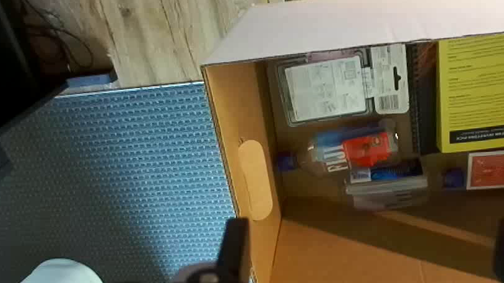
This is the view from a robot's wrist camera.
the white label at 325,83 width - 9.6 centimeters
